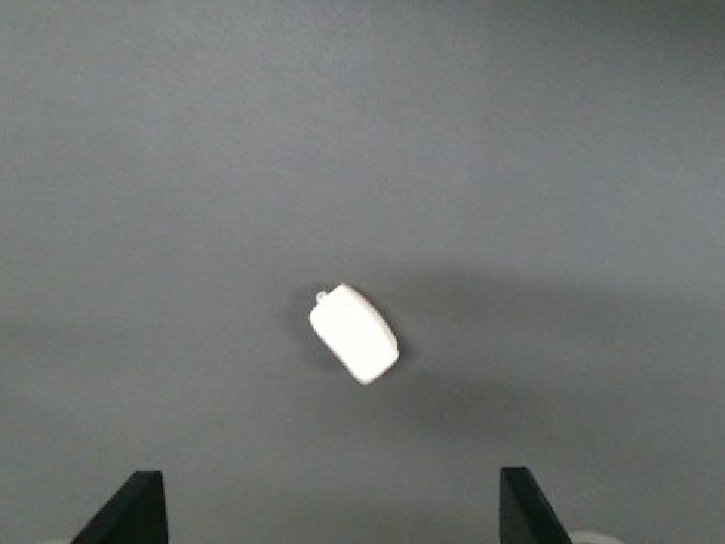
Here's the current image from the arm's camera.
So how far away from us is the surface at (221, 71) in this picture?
Maybe 38.3cm.
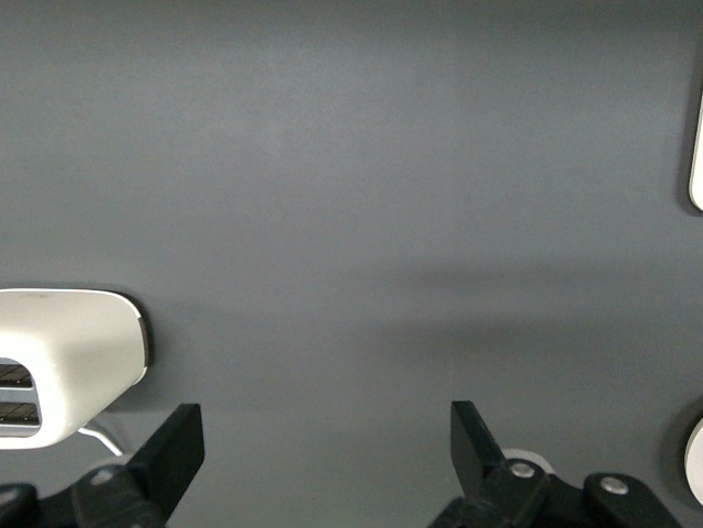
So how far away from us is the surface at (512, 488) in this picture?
Maybe 9.8cm.
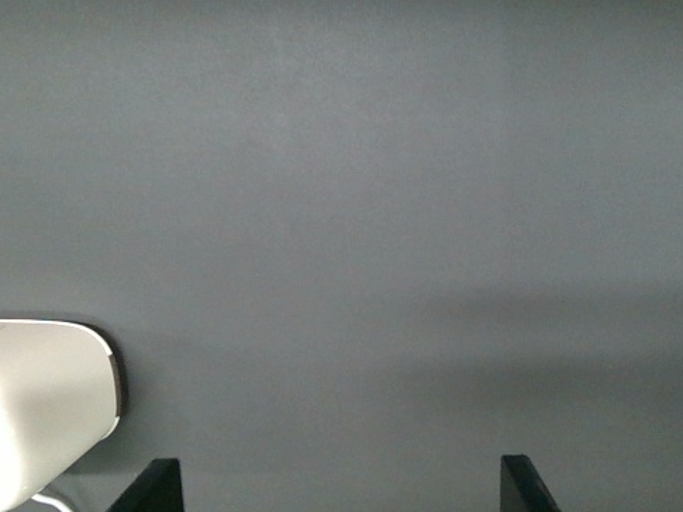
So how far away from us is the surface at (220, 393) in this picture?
Maybe 58.7cm.
